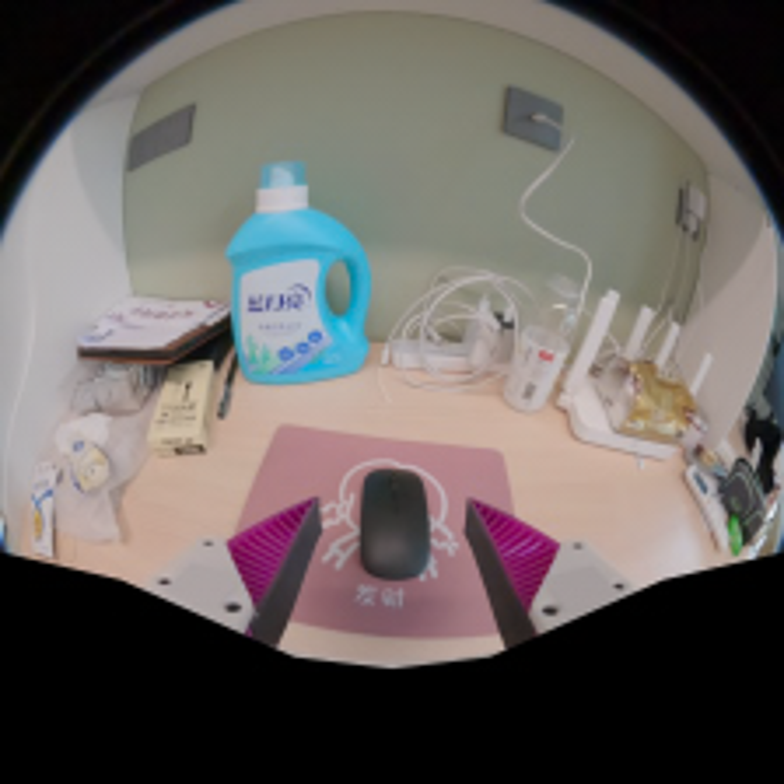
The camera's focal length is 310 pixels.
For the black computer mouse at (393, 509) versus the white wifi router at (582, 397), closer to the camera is the black computer mouse.
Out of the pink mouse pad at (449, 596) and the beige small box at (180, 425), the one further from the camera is the beige small box.
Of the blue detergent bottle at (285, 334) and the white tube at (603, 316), the white tube is less tall.
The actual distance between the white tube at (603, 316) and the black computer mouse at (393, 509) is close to 32.8 cm.
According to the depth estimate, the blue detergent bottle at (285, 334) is 34.8 cm from the camera.
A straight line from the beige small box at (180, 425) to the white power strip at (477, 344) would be 38.6 cm long.
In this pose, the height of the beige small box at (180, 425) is 3.3 cm.
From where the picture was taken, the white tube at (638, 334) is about 35.9 cm away.
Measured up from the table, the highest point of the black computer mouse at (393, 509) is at 3.0 cm.
